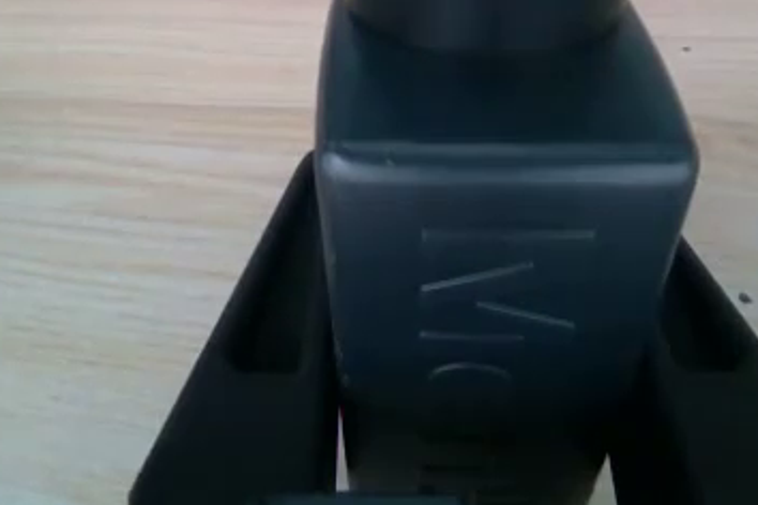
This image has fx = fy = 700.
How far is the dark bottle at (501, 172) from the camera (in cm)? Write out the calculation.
True size ≈ 3.5 cm
Opposite edges: (317, 172), (696, 172)
Size in the image = 696 - 317 = 379 px
Distance from the camera = focal length · true size / size in the image = 700 · 3.5 / 379 = 6.5 cm
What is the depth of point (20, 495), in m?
0.153
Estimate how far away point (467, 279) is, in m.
0.071
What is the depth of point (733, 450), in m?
0.070
